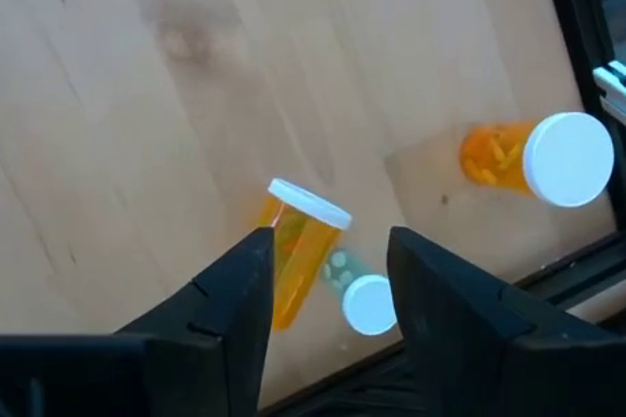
**How far is the orange bottle near (302, 246) from where the fingertips are in mm? Roughly is fine. Format: JSON**
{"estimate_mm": 104}

